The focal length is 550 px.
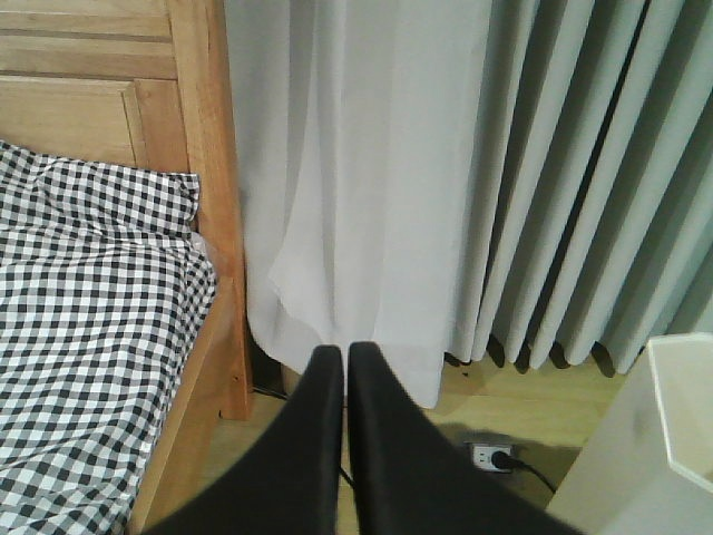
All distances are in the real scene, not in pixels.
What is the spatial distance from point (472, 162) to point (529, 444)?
62.6 cm

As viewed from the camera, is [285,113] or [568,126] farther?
[568,126]

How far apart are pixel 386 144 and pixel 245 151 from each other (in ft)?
0.800

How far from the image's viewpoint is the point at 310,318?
41.61 inches

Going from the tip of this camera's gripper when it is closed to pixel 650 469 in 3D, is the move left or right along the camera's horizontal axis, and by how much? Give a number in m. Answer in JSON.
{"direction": "right", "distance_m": 0.355}

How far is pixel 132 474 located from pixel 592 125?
2.982 feet

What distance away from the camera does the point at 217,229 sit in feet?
3.030

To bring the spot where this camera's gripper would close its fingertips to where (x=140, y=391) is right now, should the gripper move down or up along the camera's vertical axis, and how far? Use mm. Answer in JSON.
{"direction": "down", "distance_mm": 134}

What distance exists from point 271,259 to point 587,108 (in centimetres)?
63.3

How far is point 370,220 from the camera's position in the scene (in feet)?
3.229

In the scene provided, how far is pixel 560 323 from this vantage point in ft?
4.421

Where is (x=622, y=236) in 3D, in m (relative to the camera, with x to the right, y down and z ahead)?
(0.570, -0.015, 1.141)

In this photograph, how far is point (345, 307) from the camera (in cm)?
103.3

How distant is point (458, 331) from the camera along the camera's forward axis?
128.7cm

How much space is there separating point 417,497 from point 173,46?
2.636ft

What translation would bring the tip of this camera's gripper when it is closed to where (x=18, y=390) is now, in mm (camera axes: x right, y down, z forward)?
(-349, 127, 475)

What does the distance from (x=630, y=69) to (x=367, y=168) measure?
472mm

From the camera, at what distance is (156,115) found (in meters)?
0.832

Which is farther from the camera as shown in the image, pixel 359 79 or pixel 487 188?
pixel 487 188

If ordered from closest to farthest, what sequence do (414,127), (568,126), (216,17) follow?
(216,17) → (414,127) → (568,126)

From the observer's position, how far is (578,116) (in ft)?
3.342

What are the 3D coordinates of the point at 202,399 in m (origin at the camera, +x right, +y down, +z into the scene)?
(-0.208, 0.228, 0.814)

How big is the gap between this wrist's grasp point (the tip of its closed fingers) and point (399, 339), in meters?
1.002

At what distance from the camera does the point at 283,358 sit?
106.7cm

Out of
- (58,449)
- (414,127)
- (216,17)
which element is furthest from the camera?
(414,127)

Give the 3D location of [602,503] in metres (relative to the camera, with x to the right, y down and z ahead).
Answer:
(0.351, 0.353, 0.758)

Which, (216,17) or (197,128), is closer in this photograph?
(216,17)
